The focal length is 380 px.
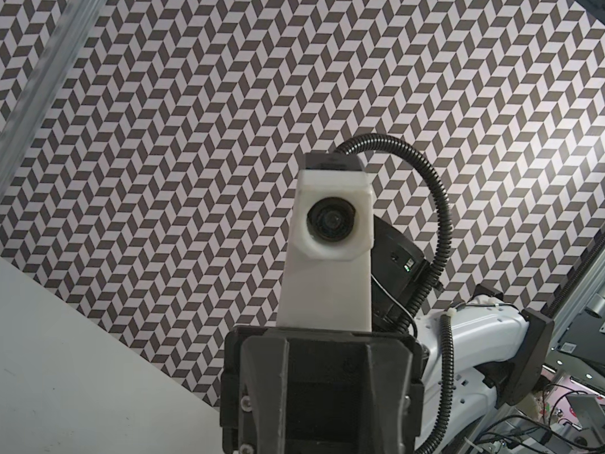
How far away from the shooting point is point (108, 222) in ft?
2.468

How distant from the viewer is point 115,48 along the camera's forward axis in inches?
30.05

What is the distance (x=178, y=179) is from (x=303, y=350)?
2.110 feet

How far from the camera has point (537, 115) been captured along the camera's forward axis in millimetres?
738

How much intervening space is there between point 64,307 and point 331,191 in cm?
67.3

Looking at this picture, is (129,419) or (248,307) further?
(248,307)

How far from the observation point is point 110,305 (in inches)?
29.34

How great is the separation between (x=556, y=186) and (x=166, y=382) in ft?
2.582

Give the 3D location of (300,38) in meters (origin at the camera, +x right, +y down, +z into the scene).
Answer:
(-0.001, -0.310, 0.755)

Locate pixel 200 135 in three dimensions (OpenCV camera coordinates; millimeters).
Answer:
(-189, -153, 755)

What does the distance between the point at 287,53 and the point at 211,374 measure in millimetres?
591

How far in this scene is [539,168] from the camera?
2.408ft

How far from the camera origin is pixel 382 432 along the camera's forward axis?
0.126m

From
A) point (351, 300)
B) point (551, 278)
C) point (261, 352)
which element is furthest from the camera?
point (551, 278)

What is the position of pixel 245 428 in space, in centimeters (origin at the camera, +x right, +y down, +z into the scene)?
(-2.5, 8.2, 15.4)

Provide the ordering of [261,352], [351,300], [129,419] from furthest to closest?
[129,419] > [351,300] > [261,352]

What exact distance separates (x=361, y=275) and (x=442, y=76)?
664 mm

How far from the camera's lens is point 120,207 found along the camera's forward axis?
753 millimetres

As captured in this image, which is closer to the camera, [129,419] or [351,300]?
[351,300]

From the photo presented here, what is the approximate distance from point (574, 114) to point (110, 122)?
33.66 inches

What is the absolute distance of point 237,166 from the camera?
75.1 centimetres

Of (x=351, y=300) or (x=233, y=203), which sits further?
(x=233, y=203)

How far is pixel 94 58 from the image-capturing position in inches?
30.05
